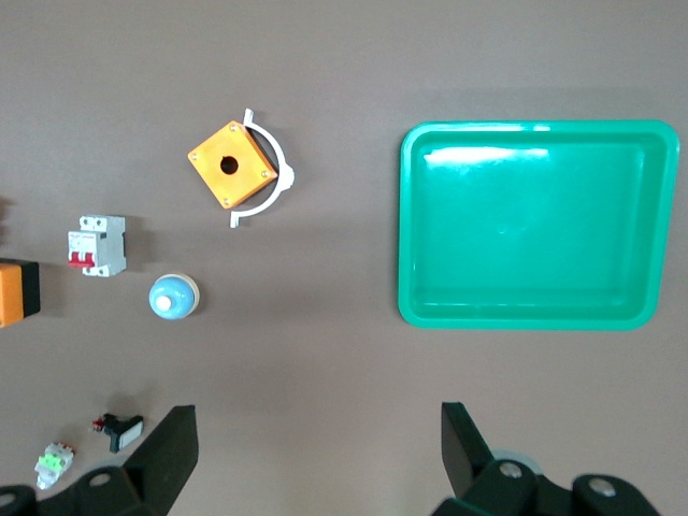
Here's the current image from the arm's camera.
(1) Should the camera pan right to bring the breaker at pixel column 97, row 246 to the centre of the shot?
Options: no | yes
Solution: no
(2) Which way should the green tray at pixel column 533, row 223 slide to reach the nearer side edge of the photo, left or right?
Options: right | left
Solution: right
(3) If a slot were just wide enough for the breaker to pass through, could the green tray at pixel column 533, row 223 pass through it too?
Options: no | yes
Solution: no
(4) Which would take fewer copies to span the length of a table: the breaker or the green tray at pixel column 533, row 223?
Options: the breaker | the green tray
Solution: the green tray
